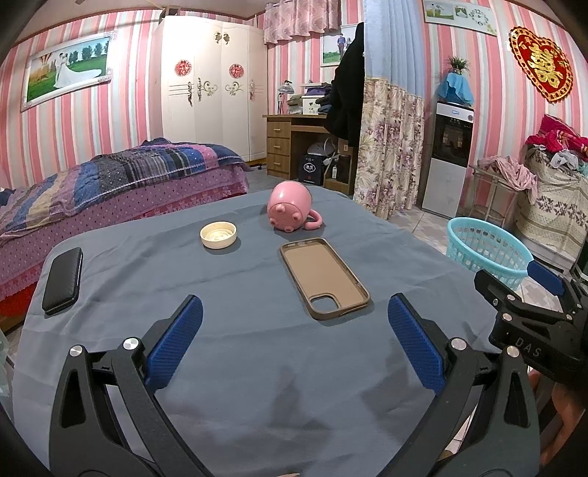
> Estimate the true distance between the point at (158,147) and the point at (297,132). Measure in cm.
143cm
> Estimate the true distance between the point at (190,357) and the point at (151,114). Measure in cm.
307cm
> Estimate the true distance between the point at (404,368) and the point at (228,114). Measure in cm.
301cm
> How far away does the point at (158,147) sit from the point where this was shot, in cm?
143cm
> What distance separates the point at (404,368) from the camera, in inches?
7in
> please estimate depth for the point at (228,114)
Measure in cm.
252cm
